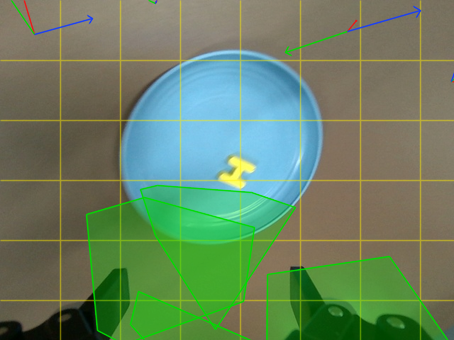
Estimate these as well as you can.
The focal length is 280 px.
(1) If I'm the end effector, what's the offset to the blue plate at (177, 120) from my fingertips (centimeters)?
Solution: That's 3.5 cm left, 9.5 cm up and 9.9 cm forward.
